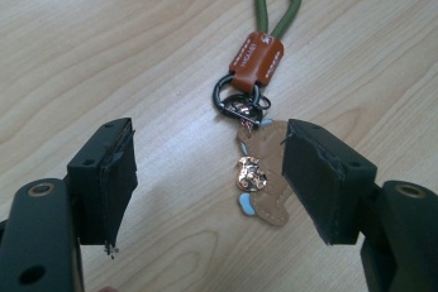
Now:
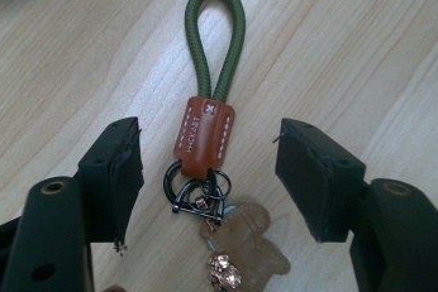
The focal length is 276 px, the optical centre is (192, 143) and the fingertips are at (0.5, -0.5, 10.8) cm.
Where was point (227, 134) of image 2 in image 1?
[275, 63]
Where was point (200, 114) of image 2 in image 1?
[258, 41]
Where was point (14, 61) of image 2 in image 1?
out of view
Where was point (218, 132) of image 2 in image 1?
[269, 58]
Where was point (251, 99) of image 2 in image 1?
[297, 52]
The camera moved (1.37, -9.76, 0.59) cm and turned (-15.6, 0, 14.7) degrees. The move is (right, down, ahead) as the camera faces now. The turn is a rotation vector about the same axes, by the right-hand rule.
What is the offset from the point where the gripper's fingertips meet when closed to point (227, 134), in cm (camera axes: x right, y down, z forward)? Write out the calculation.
Match in image 1: (275, 63)
Lens distortion: small
Corrected for the turn = (275, 63) rotated by (15.6, 0, -14.7) degrees = (250, -50)
Shift in y = -50 - 134 = -184 px
Pixels from centre = -50 - 143 = -193 px
Depth = (focal length * move down - pixels from centre * move ahead) / shift = (276 * (-9.76) - (-193) * 0.59) / (-184) = (-2693.76 - (-113.87)) / (-184) = -2579.89 / (-184) = 14.0 cm
Right of the camera = (x - centre x) * depth / focal length = (227 - 192) * 14.0 / 276 = 1.8 cm
Down from the camera = (y - centre y) * depth / focal length = (134 - 143) * 14.0 / 276 = -0.5 cm
Offset = (right, down, depth) - fingertips = (1.8, -0.5, 14.0) - (0.5, -0.5, 10.8) = (1.3, 0.0, 3.2) cm
Between the fingers? no
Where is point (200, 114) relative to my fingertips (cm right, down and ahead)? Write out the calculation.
Match in image 1: (258, 41)
Lens distortion: small
Corrected for the turn = (258, 41) rotated by (15.6, 0, -14.7) degrees = (226, -73)
Shift in y = -73 - 114 = -187 px
Pixels from centre = -73 - 143 = -216 px
Depth = (focal length * move down - pixels from centre * move ahead) / shift = (276 * (-9.76) - (-216) * 0.59) / (-187) = (-2693.76 - (-127.44)) / (-187) = -2566.32 / (-187) = 13.7 cm
Right of the camera = (x - centre x) * depth / focal length = (200 - 192) * 13.7 / 276 = 0.4 cm
Down from the camera = (y - centre y) * depth / focal length = (114 - 143) * 13.7 / 276 = -1.4 cm
Offset = (right, down, depth) - fingertips = (0.4, -1.4, 13.7) - (0.5, -0.5, 10.8) = (-0.1, -0.9, 2.9) cm
Between the fingers? no
